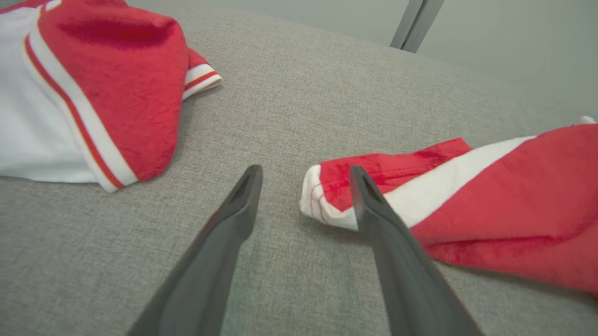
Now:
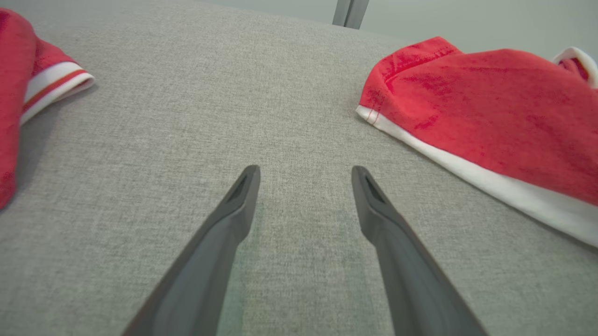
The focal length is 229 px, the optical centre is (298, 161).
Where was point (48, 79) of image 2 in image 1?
[193, 76]
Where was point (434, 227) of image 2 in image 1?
hidden
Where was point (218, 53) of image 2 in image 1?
[312, 69]
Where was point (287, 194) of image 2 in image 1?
hidden
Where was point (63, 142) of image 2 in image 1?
[203, 128]
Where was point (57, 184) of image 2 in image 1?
[202, 160]
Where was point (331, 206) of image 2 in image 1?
hidden
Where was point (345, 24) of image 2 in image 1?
[403, 46]
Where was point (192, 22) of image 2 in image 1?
[285, 38]
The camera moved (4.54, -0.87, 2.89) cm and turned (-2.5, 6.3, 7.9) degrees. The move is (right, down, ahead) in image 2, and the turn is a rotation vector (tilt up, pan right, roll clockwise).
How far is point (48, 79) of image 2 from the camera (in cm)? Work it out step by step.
Same point in image 1: (193, 76)
Lens distortion: too large to triangulate
Depth ≈ 12.9 cm
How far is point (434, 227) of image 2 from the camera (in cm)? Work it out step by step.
Same point in image 1: hidden, so can't triangulate
Depth ≈ 13.1 cm
